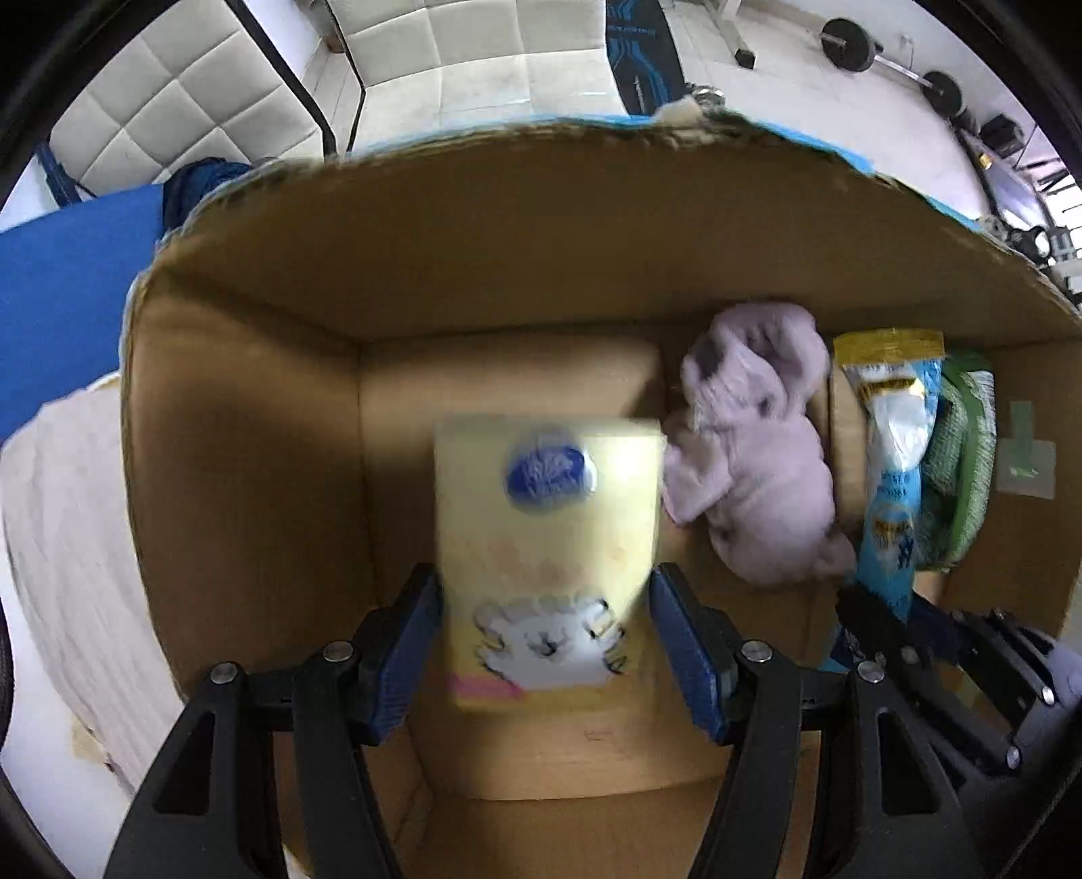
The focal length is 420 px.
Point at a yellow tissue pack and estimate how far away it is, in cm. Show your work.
Pixel: (547, 554)
Opposite edges: (437, 561), (651, 568)
Span in pixels = √((651 - 437)² + (568 - 561)²) = 214 px
Actual span ≈ 5.6 cm
Depth = focal length · actual span / span in pixels = 420 · 5.6 / 214 = 11.0 cm
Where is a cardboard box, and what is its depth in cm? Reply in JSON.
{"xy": [473, 257], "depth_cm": 8.0}
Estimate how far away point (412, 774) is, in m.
0.148
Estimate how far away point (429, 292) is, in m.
0.098
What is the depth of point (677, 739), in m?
0.164
